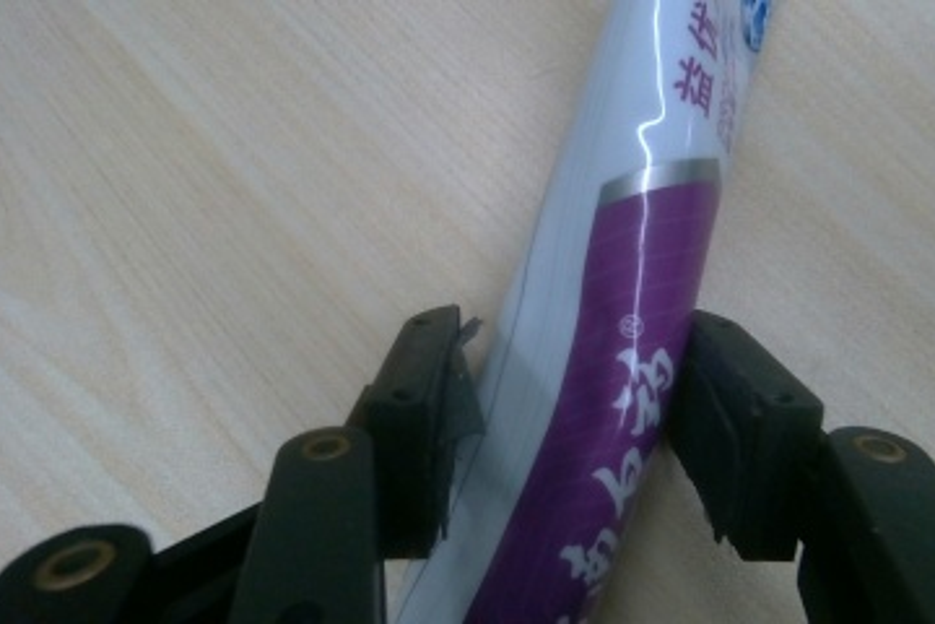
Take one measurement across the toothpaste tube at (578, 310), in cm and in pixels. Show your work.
True size ≈ 2.8 cm
Endpoints: (511, 286), (682, 347)
Apparent size = √((682 − 511)² + (347 − 286)²) = 182 px
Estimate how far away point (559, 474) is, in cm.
7.8
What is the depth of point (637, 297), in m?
0.079
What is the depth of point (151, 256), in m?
0.123
